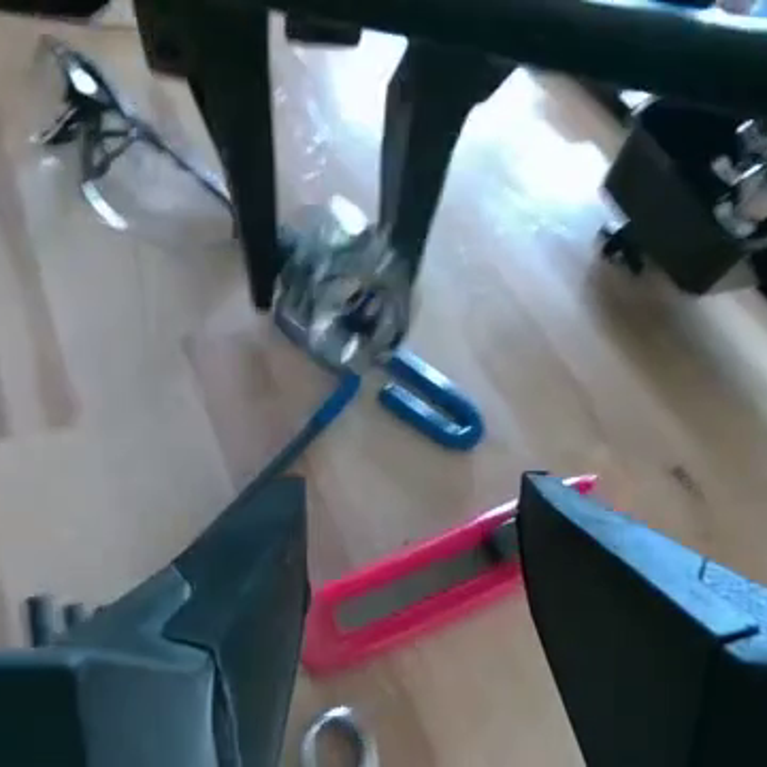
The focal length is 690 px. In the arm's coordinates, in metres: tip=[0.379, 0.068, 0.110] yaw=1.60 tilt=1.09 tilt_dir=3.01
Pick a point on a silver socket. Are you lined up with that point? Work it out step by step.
Silver socket: pixel (339, 299)
Spot straight below the gripper: (271, 715)
Gap right in the image ≈ -0.015 m (as if seen from straight overhead; perspective puts the point's pixel right of the landing spot)
Gap up in the image ≈ 0.038 m
Image right, in the arm's axes = (cos(yaw), sin(yaw)) = (cos(1.60), sin(1.60)) = (-0.029, 1.000)
Image up, in the arm's axes = (-sin(yaw), cos(yaw)) = (-1.000, -0.029)
Move = gap right · image right + gap up · image up = -0.015 · (-0.029, 1.000) + 0.038 · (-1.000, -0.029) = (-0.038, -0.016) m
New position = tip + move = (0.379, 0.068) + (-0.038, -0.016) = (0.341, 0.052) m
Distance to move = √((-0.038)² + (-0.016)²) = 0.041 m
Lined up (within 0.02 m)? 0.041 ≥ 0.02, so no
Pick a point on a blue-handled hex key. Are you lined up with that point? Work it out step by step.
Blue-handled hex key: pixel (418, 399)
Spot straight below the gripper: (271, 715)
Gap right in the image ≈ 0.054 m
Gap up in the image ≈ 0.129 m
Image right, in the arm's axes = (cos(yaw), sin(yaw)) = (cos(1.60), sin(1.60)) = (-0.029, 1.000)
Image up, in the arm's axes = (-sin(yaw), cos(yaw)) = (-1.000, -0.029)
Move = gap right · image right + gap up · image up = 0.054 · (-0.029, 1.000) + 0.129 · (-1.000, -0.029) = (-0.131, 0.050) m
New position = tip + move = (0.379, 0.068) + (-0.131, 0.050) = (0.248, 0.118) m
Distance to move = √((-0.131)² + 0.050²) = 0.140 m
Lined up (within 0.02 m)? 0.140 ≥ 0.02, so no
